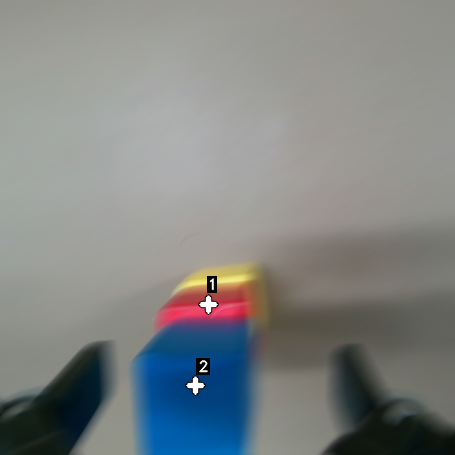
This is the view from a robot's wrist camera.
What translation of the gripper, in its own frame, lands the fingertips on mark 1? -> Should be 1.3 cm to the left, 0.3 cm up and 5.9 cm forward.
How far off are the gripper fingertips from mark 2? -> About 1.9 cm from mark 2.
